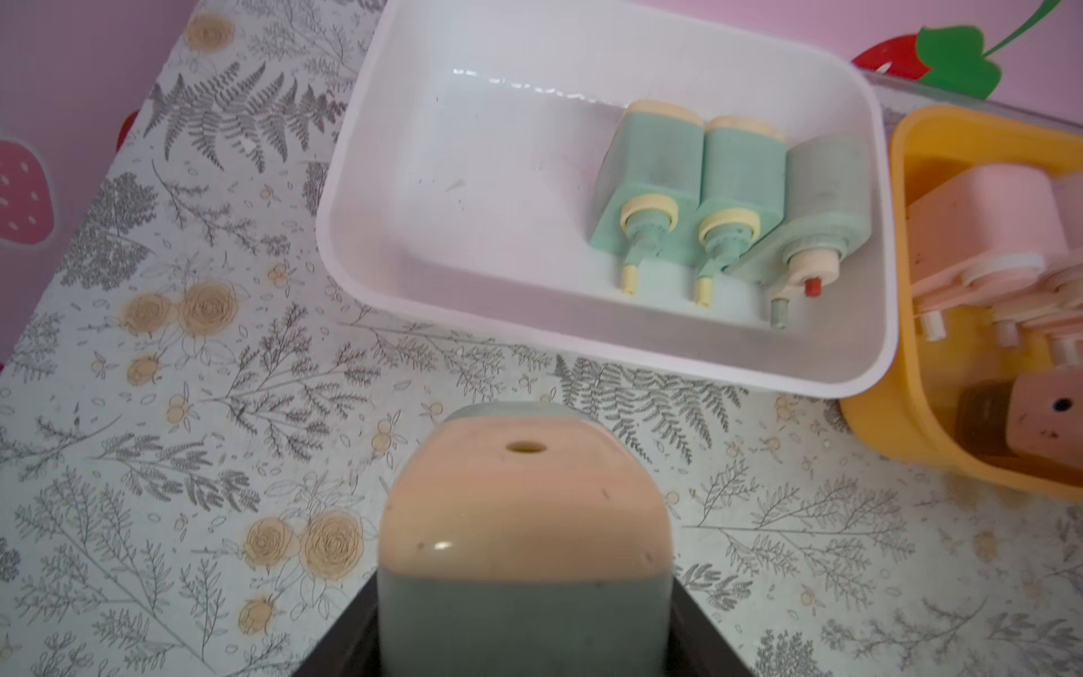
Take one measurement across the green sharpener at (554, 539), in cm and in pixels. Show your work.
Actual span ≈ 5.3 cm
Edges: (378, 539), (672, 539)
Apparent span = 672 − 378 = 294 px
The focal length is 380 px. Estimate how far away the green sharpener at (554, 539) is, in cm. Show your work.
Distance from the camera = focal length × actual span / apparent span = 380 × 5.3 / 294 = 6.9 cm
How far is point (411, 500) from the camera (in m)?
0.067
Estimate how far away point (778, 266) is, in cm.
27.1
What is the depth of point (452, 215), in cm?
30.0
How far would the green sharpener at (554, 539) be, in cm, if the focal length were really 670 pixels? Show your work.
Distance from the camera = focal length × actual span / apparent span = 670 × 5.3 / 294 = 12.1 cm
